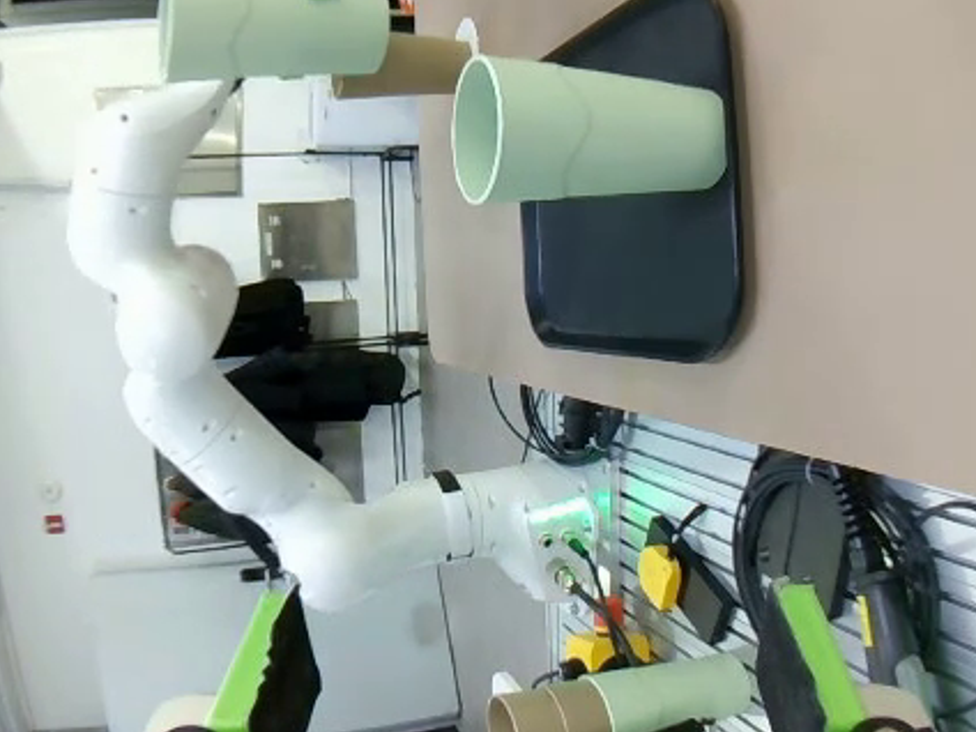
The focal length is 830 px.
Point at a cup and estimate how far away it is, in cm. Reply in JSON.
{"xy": [544, 130], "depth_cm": 44.1}
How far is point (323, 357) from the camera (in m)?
3.96
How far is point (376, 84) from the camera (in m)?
0.90
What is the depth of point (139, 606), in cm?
391.8
